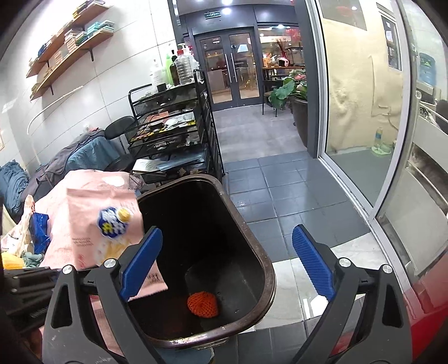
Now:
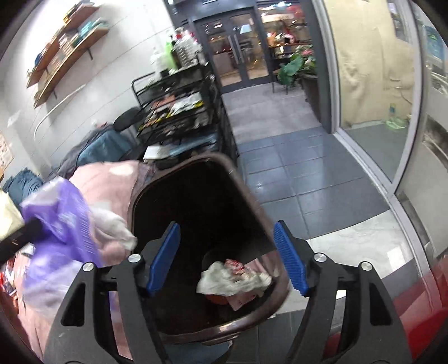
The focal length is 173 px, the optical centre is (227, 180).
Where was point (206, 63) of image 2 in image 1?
[202, 81]
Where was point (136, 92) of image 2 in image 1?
[132, 103]
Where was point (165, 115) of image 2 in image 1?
[158, 130]
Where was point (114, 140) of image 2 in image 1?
[104, 146]
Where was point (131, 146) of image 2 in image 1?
[119, 155]
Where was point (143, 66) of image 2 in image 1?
[141, 75]
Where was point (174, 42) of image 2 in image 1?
[174, 57]
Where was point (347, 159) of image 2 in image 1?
[330, 184]
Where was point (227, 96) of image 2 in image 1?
[217, 114]
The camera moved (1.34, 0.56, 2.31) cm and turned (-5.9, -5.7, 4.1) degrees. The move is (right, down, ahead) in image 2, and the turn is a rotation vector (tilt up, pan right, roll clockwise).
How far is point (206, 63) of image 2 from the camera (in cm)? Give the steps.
Same point in image 1: (202, 81)
Lens distortion: too large to triangulate
Depth by eye: about 69.2 cm
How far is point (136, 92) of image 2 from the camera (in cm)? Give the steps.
Same point in image 1: (132, 103)
Lens distortion: too large to triangulate
Depth by eye: about 66.8 cm
